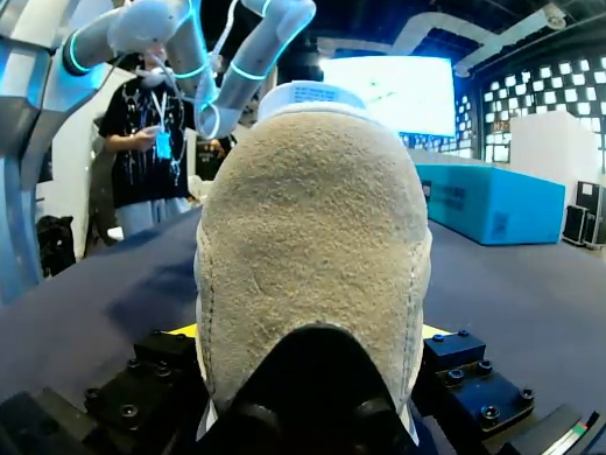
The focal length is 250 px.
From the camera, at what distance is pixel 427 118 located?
1.440 m

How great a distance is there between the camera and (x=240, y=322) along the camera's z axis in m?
0.059

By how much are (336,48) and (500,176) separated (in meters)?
5.730

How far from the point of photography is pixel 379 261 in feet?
0.204

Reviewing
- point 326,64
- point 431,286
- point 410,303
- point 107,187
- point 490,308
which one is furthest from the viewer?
point 107,187

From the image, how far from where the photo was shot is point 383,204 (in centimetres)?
6.5

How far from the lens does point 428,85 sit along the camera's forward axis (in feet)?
4.450

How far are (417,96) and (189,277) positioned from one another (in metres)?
1.803

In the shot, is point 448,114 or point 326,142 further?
point 448,114

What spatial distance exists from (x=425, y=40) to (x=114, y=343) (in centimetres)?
605.0

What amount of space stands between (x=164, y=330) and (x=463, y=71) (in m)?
6.696

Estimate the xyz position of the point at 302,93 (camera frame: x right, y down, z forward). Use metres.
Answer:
(-0.001, -0.096, 0.159)

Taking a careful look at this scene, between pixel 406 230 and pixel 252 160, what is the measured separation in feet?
0.157

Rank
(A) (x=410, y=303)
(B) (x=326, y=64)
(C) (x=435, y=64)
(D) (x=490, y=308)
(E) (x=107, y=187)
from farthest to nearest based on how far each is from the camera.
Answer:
(E) (x=107, y=187)
(B) (x=326, y=64)
(C) (x=435, y=64)
(D) (x=490, y=308)
(A) (x=410, y=303)

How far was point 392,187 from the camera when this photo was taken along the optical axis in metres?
0.065

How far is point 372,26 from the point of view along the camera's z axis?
358.3cm

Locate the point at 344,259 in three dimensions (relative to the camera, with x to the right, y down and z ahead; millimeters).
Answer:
(10, 8, 61)

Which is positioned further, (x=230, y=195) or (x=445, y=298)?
(x=445, y=298)

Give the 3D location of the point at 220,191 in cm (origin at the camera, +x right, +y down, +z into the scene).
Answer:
(-2.4, -1.0, 6.8)

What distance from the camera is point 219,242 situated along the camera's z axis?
0.213 ft

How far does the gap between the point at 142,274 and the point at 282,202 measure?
25.2cm

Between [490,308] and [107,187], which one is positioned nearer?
[490,308]

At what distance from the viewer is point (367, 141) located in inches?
2.61
